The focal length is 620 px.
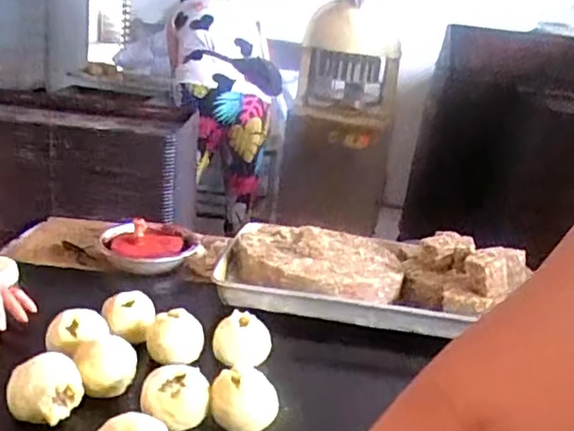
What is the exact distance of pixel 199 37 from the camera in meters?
2.673

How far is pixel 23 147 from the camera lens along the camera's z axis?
1318 millimetres

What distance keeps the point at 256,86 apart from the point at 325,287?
6.134ft

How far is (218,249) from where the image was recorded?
1203mm

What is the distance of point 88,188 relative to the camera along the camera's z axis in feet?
4.586

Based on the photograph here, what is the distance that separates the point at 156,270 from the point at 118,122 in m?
0.679

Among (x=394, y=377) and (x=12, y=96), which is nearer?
(x=394, y=377)

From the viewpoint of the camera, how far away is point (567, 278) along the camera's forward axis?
31.9 centimetres

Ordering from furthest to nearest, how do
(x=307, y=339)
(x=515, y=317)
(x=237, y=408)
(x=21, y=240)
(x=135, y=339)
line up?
(x=21, y=240) → (x=307, y=339) → (x=135, y=339) → (x=237, y=408) → (x=515, y=317)

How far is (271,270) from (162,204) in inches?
21.59

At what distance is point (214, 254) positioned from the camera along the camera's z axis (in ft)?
3.857

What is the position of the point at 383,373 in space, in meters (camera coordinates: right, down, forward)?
(0.161, 0.264, 1.037)

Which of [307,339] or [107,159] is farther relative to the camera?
[107,159]

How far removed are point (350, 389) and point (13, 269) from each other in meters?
0.598

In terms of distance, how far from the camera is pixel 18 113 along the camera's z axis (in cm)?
155.4

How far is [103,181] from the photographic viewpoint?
1.406 m

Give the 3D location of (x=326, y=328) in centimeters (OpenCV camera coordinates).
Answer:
(6.3, 18.0, 99.6)

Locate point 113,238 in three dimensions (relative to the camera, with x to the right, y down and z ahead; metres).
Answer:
(-0.324, 0.043, 1.171)

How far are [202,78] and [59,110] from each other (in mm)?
1022

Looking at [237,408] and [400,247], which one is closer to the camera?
[237,408]

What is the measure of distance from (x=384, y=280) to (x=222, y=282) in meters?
0.290

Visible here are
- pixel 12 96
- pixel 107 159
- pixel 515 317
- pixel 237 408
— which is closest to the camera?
pixel 515 317

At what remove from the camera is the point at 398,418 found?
355 mm
